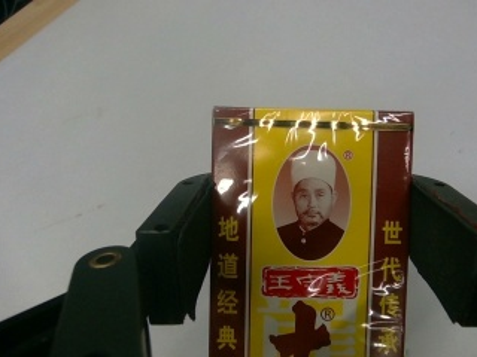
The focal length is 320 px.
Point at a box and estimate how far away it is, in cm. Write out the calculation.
Location: (310, 168)
Endpoints: (214, 231), (407, 235)
Size in pixels = √((407 − 214)² + (235 − 231)²) = 193 px
True size ≈ 5.4 cm
Distance = focal length × true size / size in pixels = 320 × 5.4 / 193 = 9.0 cm
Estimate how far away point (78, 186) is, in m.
0.19
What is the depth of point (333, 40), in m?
0.20
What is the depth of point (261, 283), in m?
0.09
